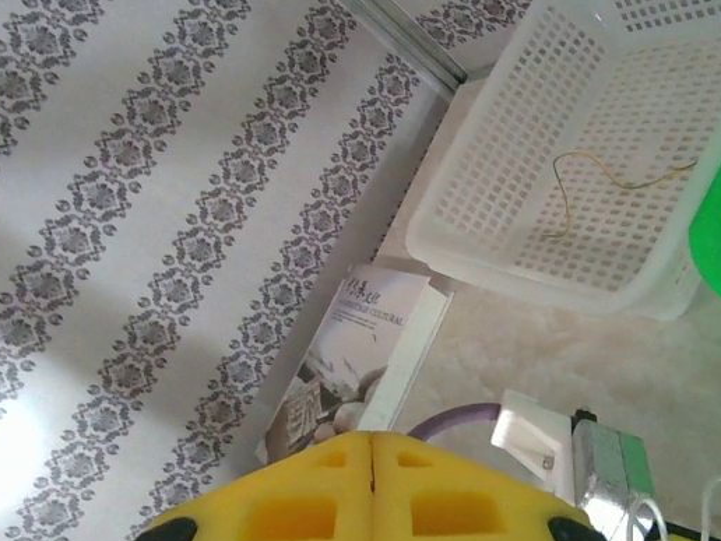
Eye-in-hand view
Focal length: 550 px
Question: So how far away from us is the surface at (394, 316) in this picture (cm)? Return JSON.
Answer: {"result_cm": 59.5}

Question: Between the surface at (400, 421) and the surface at (337, 11), which is further from where the shot was taken? Return JSON.
Answer: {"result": "surface at (337, 11)"}

Question: which one is more distant the surface at (309, 97) or the surface at (129, 0)
Return JSON.
Answer: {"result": "surface at (309, 97)"}

Question: Could you estimate how far the surface at (408, 189) is from the camera (cm)? Return JSON.
Answer: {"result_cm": 86.0}

Question: What distance separates the surface at (562, 327) from the camera (cm)? Return JSON.
Answer: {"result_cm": 46.9}

